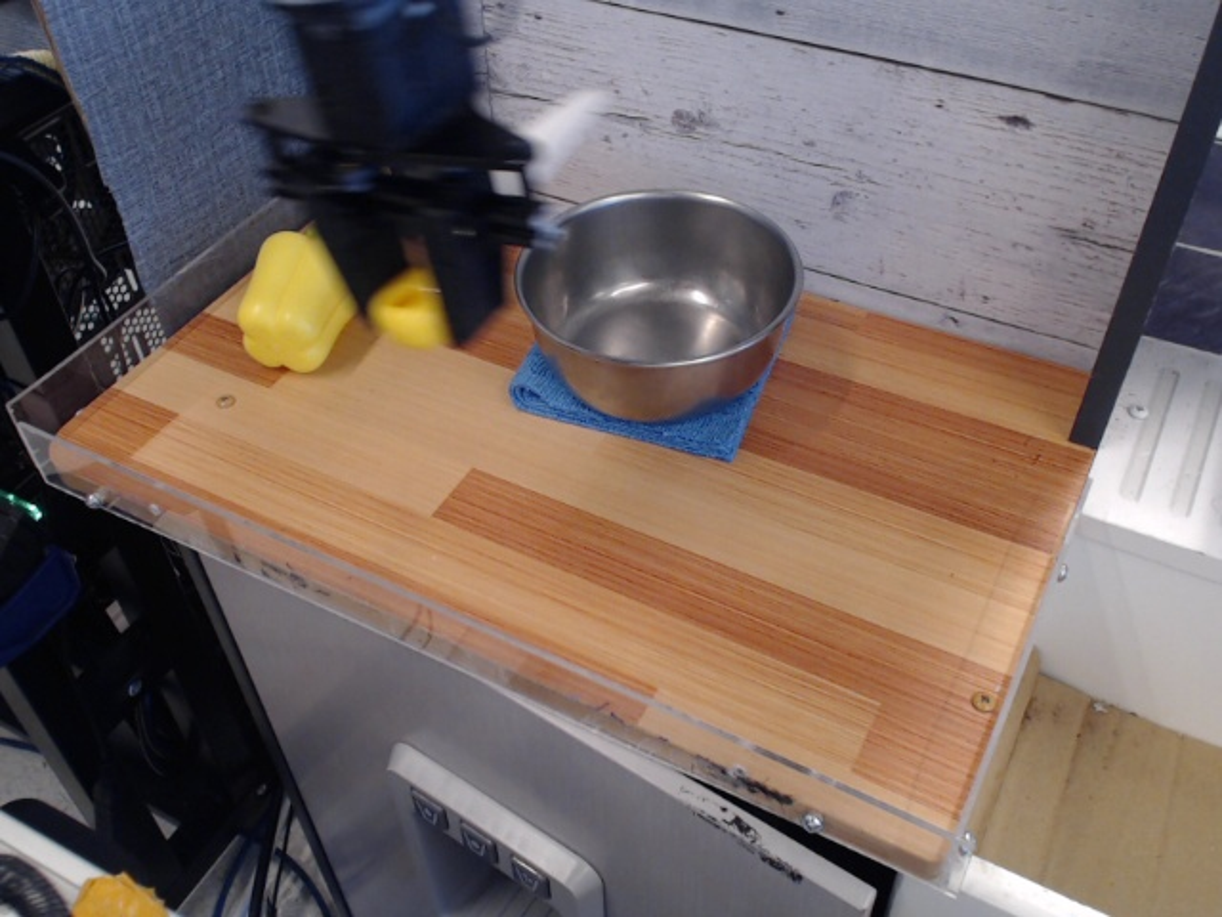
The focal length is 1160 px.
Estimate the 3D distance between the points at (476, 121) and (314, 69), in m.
0.05
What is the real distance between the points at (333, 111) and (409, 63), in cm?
2.7
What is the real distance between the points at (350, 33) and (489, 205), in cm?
5.9
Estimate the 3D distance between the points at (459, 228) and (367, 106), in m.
0.04
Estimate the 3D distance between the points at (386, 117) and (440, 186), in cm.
3.0
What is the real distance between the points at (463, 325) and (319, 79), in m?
0.08
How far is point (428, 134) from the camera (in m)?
0.33
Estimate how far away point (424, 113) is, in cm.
33.5
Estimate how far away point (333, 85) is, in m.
0.32
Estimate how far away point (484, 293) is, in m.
0.37
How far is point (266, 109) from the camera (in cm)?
36.1
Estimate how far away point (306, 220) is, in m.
0.36
